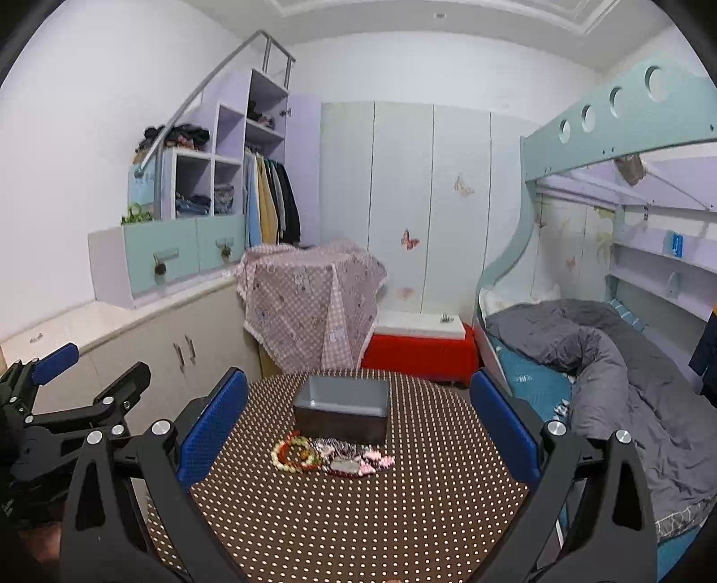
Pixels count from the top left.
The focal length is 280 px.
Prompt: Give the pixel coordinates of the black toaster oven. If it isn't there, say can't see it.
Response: can't see it

